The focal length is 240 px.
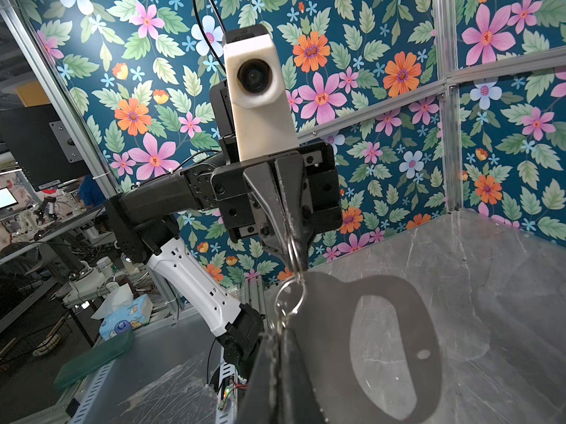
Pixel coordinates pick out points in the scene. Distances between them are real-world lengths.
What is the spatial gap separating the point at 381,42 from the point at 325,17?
0.578 feet

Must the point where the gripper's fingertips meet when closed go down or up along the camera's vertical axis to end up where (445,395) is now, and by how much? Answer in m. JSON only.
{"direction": "down", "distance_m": 0.233}

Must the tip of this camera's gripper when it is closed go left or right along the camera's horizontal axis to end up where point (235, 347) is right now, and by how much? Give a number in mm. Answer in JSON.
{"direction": "left", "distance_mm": 88}

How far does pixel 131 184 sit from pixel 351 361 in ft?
2.30

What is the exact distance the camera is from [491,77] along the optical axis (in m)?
0.59

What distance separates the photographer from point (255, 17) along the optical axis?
60.5 cm

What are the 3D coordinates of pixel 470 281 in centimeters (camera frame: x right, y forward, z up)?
(43.3, 56.4, -15.1)

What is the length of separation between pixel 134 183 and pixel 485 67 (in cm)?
97.9

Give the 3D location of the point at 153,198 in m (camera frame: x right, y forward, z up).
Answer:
(-0.187, 0.340, 0.019)

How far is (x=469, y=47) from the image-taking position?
63.9 centimetres

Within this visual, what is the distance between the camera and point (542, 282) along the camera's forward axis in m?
0.51

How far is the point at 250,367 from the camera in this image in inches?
2.92

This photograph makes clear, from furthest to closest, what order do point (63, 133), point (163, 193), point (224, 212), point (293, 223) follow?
1. point (63, 133)
2. point (163, 193)
3. point (224, 212)
4. point (293, 223)

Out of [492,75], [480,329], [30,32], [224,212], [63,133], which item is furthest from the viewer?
[63,133]

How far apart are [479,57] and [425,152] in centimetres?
26.7

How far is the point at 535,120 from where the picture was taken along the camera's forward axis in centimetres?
55.2

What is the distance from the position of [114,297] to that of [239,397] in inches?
37.26

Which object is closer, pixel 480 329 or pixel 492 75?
pixel 480 329

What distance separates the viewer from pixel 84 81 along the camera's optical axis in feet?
1.89

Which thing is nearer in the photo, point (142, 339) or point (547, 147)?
point (547, 147)

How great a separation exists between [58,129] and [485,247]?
1223mm

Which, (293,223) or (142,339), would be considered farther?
(142,339)

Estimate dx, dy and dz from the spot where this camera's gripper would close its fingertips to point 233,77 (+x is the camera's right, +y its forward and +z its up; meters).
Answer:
(-0.027, 0.045, 0.124)

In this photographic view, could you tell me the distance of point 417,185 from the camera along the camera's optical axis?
0.84 metres

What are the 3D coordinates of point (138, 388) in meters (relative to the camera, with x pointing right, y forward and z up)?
(-0.356, 0.591, -0.406)

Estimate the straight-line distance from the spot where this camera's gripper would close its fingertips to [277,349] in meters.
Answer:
0.01

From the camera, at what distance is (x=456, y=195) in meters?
0.84
